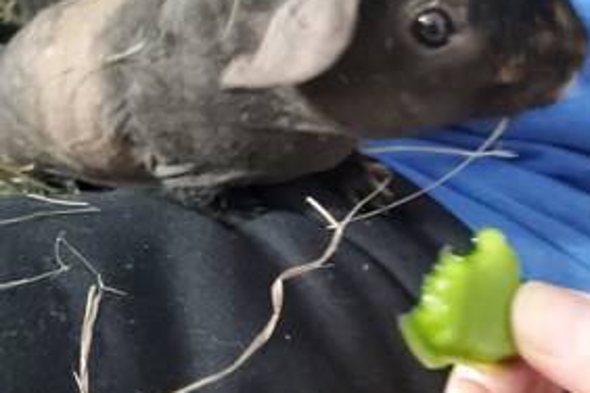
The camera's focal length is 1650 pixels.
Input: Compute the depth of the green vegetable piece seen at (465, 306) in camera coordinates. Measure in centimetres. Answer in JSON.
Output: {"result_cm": 28}
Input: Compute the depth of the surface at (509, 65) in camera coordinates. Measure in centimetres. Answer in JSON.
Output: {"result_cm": 34}
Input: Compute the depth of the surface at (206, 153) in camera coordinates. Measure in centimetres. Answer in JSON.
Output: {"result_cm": 38}
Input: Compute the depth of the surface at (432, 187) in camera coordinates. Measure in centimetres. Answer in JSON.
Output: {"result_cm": 38}
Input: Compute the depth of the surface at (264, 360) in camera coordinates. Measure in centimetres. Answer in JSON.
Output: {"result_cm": 33}
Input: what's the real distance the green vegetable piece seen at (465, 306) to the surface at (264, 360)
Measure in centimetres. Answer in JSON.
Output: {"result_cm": 6}
